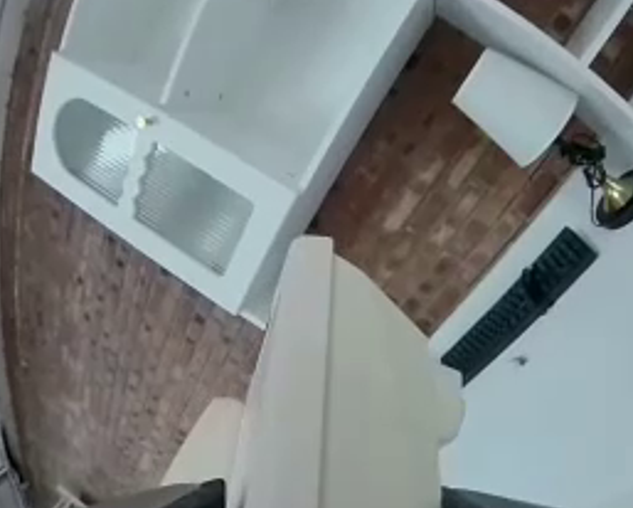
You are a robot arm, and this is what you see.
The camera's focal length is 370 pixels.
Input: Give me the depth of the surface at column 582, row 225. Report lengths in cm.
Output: Around 69.0 centimeters.
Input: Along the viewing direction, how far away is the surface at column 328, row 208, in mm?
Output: 991 millimeters from the camera.
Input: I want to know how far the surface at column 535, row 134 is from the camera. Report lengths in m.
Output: Maybe 0.564 meters.
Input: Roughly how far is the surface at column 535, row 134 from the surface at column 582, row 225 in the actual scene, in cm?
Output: Close to 26.8 centimeters.
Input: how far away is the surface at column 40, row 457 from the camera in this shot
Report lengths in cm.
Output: Estimated at 225.8 centimeters.
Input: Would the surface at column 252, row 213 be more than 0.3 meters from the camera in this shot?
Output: Yes.
